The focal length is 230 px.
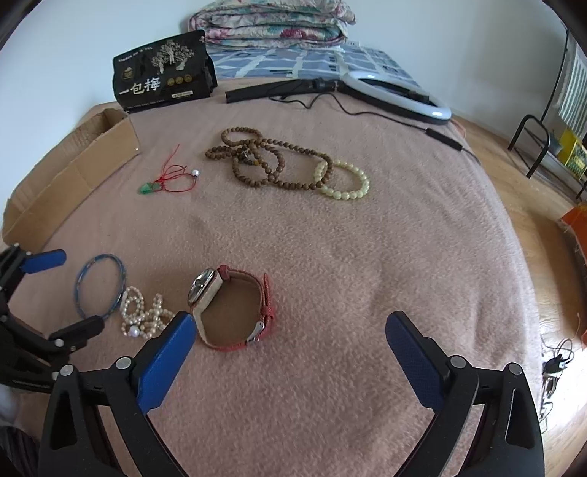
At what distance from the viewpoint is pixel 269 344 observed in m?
0.144

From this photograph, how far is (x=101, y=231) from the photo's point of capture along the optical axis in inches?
7.61

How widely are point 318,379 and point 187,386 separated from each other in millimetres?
88

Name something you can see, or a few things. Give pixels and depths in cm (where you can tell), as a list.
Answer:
- open cardboard box (70, 171)
- red-strap watch (234, 308): 15.7 cm
- red-cord green pendant (169, 179)
- cream bead bracelet (342, 181)
- black printed pouch (162, 70): 32.6 cm
- blue bangle (101, 284)

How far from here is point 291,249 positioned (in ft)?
0.606

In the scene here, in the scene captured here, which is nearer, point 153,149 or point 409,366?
point 409,366

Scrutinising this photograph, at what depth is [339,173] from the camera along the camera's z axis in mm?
240

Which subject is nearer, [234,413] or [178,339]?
[178,339]

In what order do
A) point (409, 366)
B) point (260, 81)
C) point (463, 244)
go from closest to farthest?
point (409, 366) < point (463, 244) < point (260, 81)

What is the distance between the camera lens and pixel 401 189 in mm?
229

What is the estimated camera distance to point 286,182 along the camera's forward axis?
223 mm

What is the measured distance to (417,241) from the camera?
0.191 meters

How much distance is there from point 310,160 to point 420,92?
440 millimetres

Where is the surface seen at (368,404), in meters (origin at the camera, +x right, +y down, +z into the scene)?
(0.049, 0.107, 0.118)

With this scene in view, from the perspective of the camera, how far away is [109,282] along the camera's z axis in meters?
0.161

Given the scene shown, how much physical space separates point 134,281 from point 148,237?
4.5 cm

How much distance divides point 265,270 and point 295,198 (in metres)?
0.078

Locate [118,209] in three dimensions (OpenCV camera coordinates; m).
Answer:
(-0.198, -0.035, 0.210)
